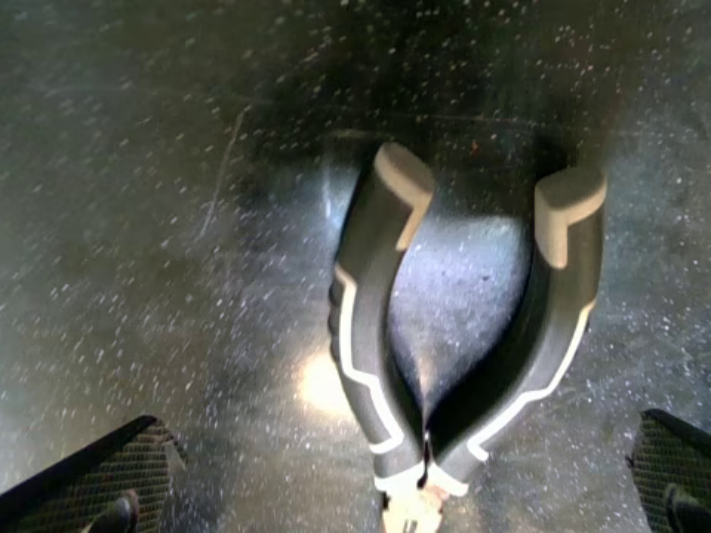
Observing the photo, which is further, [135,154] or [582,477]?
[582,477]

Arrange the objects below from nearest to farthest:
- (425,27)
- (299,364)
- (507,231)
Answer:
(425,27) → (507,231) → (299,364)

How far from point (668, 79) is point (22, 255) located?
5.79 inches

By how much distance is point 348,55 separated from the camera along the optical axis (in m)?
0.089

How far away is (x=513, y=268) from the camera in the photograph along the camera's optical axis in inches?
4.36

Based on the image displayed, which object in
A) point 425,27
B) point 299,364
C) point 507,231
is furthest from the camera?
point 299,364

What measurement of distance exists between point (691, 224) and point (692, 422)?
68 mm

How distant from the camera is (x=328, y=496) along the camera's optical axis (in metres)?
0.162

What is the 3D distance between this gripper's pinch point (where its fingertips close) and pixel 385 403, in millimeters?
21

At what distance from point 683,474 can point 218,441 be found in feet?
0.404

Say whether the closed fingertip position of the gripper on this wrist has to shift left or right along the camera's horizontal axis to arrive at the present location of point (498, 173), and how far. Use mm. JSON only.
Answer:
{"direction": "right", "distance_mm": 23}

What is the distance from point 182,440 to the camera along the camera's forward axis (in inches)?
5.91

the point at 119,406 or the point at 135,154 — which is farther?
the point at 119,406

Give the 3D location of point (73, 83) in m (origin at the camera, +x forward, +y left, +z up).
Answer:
(0.096, 0.054, 0.035)

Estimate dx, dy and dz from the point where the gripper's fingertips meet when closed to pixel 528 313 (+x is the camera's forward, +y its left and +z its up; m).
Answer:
(0.012, -0.033, 0.025)

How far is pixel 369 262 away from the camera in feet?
0.315

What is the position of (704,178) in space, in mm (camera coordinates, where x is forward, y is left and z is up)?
(97, -74, 19)

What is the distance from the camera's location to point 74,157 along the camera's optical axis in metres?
0.105

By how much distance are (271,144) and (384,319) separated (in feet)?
0.144

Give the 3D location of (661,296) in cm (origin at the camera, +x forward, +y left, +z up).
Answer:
(11.2, -7.5, -0.7)

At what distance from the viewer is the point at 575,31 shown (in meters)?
0.084

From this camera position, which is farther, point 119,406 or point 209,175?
point 119,406

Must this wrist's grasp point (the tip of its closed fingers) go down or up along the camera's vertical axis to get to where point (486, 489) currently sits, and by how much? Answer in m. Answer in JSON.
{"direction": "down", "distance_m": 0.038}

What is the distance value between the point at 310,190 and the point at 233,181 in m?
0.016

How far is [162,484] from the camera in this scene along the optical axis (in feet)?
0.311

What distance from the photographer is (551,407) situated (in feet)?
0.440

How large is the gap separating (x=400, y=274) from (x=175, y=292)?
0.183ft
